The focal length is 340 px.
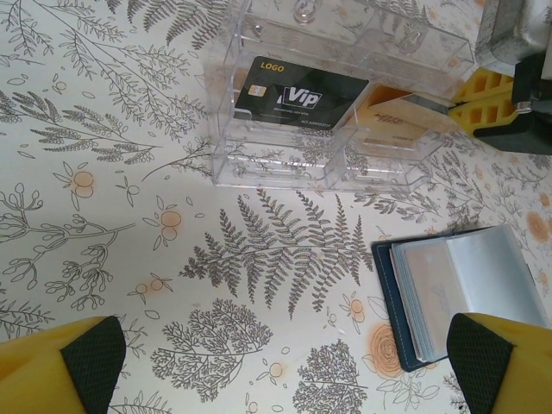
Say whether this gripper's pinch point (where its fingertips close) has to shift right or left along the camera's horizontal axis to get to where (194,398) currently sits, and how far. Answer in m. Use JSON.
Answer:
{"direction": "left", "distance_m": 0.051}

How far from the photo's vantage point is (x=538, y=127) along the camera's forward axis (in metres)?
0.172

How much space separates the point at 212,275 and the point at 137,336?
0.057 m

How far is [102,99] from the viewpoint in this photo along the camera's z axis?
228 millimetres

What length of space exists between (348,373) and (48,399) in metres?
0.217

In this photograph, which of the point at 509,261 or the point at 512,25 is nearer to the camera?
the point at 512,25

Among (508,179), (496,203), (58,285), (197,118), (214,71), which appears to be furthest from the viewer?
(508,179)

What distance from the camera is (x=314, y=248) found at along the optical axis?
26.4 cm

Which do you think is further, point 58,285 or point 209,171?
point 209,171

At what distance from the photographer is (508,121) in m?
0.185

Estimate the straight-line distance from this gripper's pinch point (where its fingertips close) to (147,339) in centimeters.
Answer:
13.5

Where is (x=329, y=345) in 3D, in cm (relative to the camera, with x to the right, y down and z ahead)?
(3.7, 10.0, 24.3)

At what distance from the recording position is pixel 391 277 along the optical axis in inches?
11.05

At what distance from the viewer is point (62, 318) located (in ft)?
0.592

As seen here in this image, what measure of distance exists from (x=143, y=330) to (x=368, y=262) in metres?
0.180

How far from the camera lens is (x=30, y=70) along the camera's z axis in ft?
0.702

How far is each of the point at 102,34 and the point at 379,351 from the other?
317mm

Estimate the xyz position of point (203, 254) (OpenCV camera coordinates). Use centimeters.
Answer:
(-5.0, 3.2, 22.5)

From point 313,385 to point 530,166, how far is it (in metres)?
0.433

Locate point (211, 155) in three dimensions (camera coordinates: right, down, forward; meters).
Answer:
(-0.050, -0.039, 0.251)

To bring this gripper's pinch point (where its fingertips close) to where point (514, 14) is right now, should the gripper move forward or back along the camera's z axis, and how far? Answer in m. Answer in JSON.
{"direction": "forward", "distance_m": 0.026}

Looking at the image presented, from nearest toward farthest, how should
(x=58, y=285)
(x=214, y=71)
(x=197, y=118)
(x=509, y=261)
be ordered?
1. (x=58, y=285)
2. (x=197, y=118)
3. (x=214, y=71)
4. (x=509, y=261)

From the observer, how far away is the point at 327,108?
0.250m

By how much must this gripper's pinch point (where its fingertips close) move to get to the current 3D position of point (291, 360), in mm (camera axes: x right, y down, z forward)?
(7, 69, 134)

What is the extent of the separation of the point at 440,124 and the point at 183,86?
0.683 feet

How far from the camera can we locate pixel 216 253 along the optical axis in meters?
0.229

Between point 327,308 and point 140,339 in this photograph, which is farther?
point 327,308
